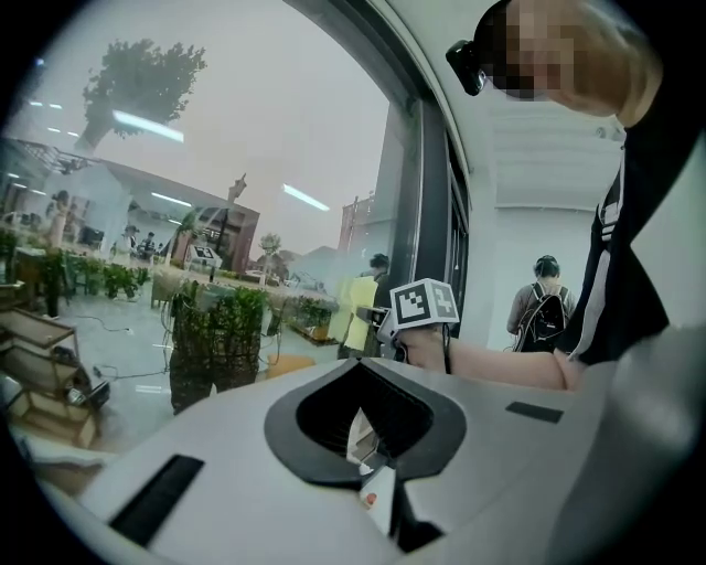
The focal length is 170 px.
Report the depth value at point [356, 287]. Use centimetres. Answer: 36.1 centimeters.
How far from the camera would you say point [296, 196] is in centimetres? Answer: 45.1 centimeters.
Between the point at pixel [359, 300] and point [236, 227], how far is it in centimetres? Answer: 34.2 centimeters.
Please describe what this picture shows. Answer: A fisheye view shows a pale device with a dark-rimmed opening in the foreground, a person with a blurred face leaning in from the right with a marker-covered cube at the wrist, another person wearing a backpack behind, and a large window with plants and a tree visible in or through the glass.
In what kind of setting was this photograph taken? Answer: It was taken in a bright, white-walled indoor space beside a large window.
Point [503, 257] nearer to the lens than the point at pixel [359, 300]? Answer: No.
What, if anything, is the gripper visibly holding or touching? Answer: Nothing that can be clearly identified
